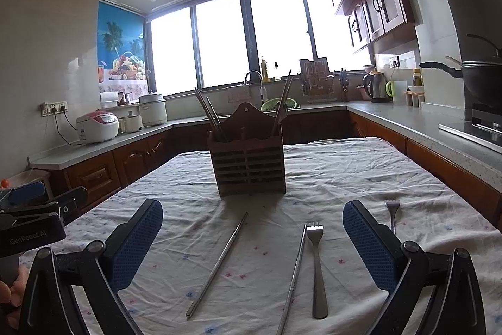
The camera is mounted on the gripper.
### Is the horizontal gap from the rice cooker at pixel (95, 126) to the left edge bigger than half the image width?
no

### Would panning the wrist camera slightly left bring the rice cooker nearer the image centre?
yes

